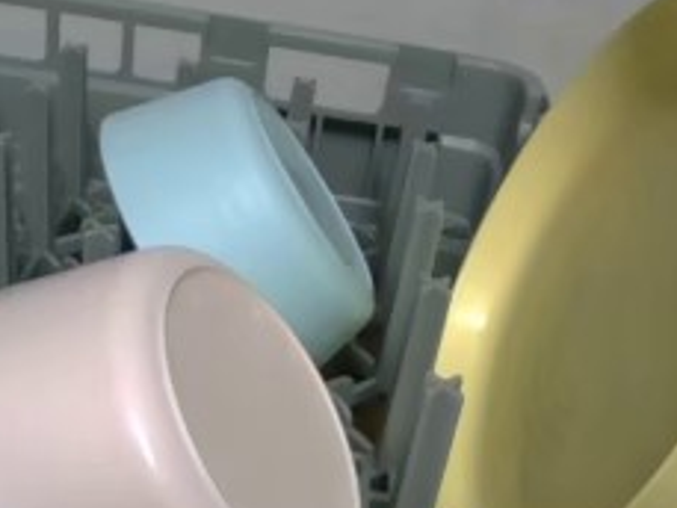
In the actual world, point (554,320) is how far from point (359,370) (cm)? 9.6 centimeters
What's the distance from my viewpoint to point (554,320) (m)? 0.328 meters
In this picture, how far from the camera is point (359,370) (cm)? 39.5 centimeters
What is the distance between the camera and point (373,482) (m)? 0.334 meters
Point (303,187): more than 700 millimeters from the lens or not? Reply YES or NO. NO
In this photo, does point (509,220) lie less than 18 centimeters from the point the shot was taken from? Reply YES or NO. NO
